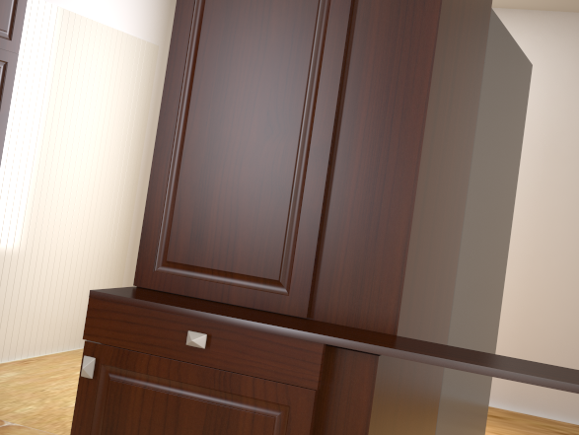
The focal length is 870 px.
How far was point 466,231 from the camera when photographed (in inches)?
105

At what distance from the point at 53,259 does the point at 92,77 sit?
108 cm

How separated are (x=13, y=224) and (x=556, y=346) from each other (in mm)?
3166

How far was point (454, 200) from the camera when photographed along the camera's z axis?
2463 mm

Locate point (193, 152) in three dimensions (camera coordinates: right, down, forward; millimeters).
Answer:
(-249, -172, 2310)

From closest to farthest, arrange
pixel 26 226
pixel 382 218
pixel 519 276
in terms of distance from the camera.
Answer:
pixel 382 218 → pixel 26 226 → pixel 519 276

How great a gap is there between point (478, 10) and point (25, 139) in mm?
3059

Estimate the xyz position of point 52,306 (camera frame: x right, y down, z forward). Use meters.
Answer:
(-1.35, 0.50, 5.22)

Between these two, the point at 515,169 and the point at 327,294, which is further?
the point at 515,169

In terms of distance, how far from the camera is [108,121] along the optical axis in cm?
543

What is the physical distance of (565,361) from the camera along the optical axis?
5132mm

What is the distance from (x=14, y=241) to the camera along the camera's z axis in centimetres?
484

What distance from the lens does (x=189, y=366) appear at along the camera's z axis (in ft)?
6.90

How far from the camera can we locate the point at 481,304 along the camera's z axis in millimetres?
3060

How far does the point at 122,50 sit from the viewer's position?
5.44 meters

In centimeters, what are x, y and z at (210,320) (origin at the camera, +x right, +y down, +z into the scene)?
(-18, 24, 208)

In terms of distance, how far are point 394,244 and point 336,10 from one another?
603mm

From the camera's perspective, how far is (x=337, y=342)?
1.95 m

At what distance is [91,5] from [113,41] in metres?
0.30

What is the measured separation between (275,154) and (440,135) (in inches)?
16.8

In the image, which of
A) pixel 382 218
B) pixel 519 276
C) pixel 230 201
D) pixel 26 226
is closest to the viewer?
pixel 382 218

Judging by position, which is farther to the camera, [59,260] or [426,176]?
[59,260]

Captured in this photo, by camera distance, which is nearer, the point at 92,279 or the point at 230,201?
the point at 230,201
